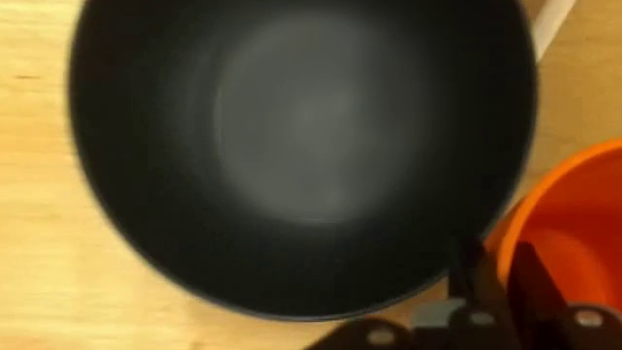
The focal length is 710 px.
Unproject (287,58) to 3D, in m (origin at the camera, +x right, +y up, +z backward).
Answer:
(-0.010, 0.054, -0.334)

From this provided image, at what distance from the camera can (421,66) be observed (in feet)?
1.056

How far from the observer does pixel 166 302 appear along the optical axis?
0.331 meters

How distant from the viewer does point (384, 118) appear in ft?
1.071

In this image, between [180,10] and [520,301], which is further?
[180,10]

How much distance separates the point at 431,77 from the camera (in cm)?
31.9

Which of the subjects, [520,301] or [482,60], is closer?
[520,301]

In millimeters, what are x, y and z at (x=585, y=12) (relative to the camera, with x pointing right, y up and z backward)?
(128, 76, -326)

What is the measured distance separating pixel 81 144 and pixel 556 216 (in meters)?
0.170

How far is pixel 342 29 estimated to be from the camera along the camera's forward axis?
333 mm

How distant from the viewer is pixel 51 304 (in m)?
0.337

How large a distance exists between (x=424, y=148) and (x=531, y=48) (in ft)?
0.254

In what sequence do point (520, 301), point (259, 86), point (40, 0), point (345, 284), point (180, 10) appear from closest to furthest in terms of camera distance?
point (520, 301) → point (345, 284) → point (180, 10) → point (259, 86) → point (40, 0)

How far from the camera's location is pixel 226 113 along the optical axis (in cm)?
33.3

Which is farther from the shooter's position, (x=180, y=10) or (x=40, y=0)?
(x=40, y=0)

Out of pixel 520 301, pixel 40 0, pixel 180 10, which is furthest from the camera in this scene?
pixel 40 0

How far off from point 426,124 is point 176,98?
11.2cm

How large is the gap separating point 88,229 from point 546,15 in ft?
0.759

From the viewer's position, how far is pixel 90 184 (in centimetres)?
26.6

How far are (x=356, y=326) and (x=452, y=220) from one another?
0.173 m

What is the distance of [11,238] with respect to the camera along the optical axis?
0.343m

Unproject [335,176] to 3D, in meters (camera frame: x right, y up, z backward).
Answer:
(0.012, -0.001, -0.326)

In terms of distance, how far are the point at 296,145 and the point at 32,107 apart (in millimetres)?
128
